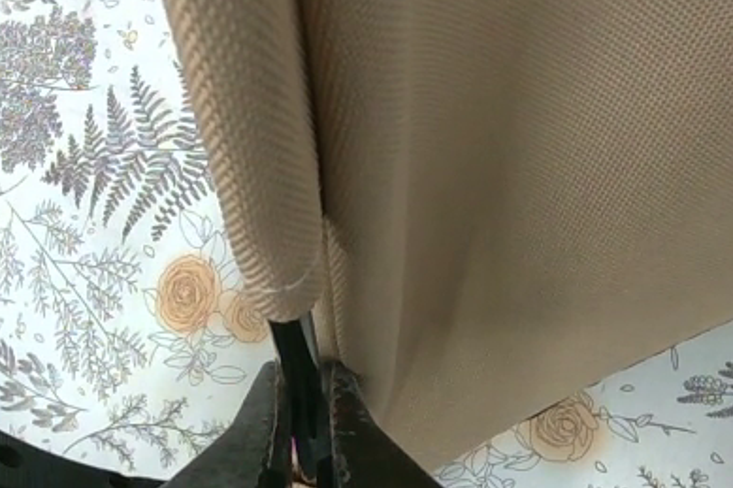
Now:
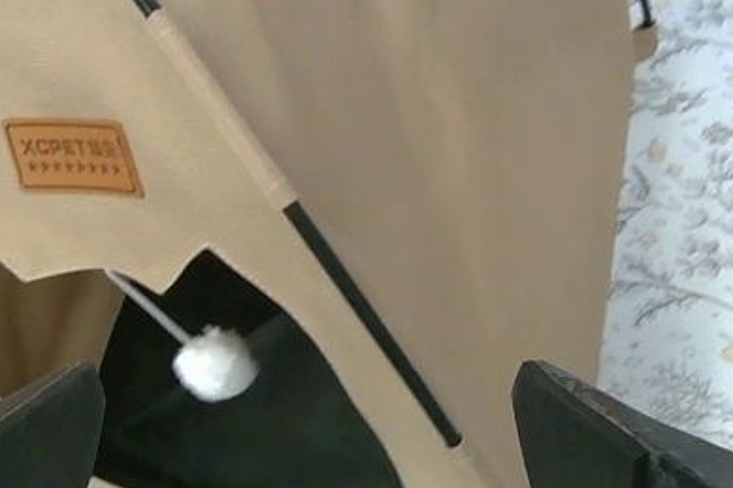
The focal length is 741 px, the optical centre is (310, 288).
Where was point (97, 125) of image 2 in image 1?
out of view
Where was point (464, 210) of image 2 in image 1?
out of view
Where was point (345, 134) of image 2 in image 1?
out of view
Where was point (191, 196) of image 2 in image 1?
out of view
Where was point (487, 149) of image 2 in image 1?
out of view
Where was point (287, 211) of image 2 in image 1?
out of view
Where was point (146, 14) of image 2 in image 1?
out of view
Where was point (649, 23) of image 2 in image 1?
out of view
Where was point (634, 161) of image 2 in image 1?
out of view
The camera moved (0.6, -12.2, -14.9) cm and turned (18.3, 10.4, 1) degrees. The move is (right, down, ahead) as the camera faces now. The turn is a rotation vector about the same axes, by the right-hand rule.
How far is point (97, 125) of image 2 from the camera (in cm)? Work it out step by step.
Same point in image 1: out of view, so can't triangulate
Estimated depth ≈ 27.2 cm
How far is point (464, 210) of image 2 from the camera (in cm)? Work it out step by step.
Same point in image 1: out of view, so can't triangulate
Estimated depth ≈ 33.2 cm
